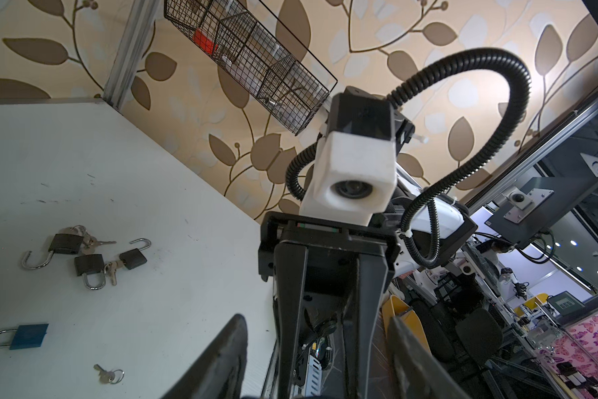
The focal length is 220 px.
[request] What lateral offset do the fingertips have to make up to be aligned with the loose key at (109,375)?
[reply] 28.0 cm to the left
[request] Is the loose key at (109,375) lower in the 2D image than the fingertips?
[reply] yes
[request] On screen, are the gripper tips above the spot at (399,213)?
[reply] no
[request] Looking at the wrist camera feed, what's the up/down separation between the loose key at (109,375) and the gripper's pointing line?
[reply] 24.2 cm down
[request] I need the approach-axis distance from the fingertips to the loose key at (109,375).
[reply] 11.3 cm
